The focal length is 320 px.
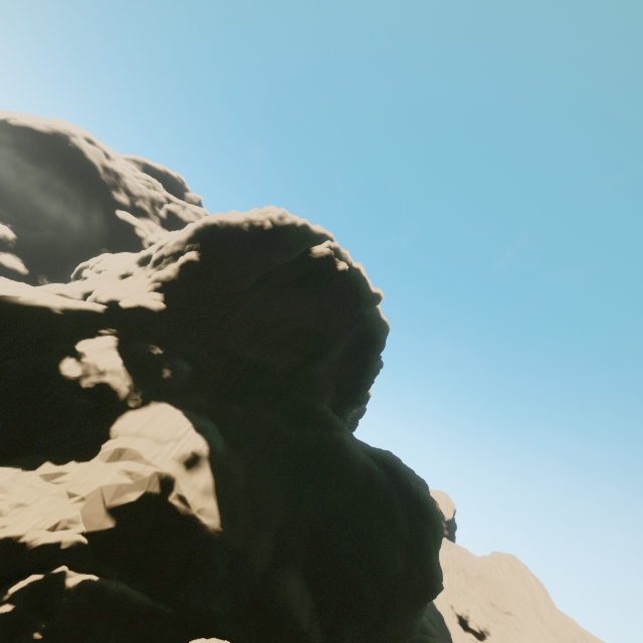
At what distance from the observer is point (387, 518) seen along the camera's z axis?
33.0 m

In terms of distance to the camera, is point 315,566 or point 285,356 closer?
point 315,566

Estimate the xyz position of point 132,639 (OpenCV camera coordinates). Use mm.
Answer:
(-11349, 19055, 19266)

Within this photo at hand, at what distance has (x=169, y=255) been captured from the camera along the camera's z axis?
32531mm

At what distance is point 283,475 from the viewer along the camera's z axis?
30.8 meters

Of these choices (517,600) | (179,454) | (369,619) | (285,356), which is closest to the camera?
(179,454)

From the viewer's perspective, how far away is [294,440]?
110 feet

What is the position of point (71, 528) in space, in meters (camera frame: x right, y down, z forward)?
(-13.09, 10.88, 16.86)

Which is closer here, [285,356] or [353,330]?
[285,356]

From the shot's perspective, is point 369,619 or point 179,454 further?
point 369,619

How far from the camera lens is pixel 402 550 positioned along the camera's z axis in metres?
31.6

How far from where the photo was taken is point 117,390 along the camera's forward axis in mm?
22500

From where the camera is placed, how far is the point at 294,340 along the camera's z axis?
116 feet

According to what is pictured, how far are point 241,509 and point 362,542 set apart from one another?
13330 millimetres

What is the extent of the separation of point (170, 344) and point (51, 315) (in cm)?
861

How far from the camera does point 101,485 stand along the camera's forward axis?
61.2 feet

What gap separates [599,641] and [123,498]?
91.1 metres

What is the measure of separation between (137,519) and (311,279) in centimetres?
2339

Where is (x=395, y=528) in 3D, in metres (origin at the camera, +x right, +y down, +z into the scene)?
(7.44, 20.91, 32.41)

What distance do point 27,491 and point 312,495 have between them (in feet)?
74.9

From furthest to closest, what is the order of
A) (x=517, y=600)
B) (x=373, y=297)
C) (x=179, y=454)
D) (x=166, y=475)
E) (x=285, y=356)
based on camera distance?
1. (x=517, y=600)
2. (x=373, y=297)
3. (x=285, y=356)
4. (x=179, y=454)
5. (x=166, y=475)

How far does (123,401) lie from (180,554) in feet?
35.0

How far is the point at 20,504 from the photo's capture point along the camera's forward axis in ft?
53.7
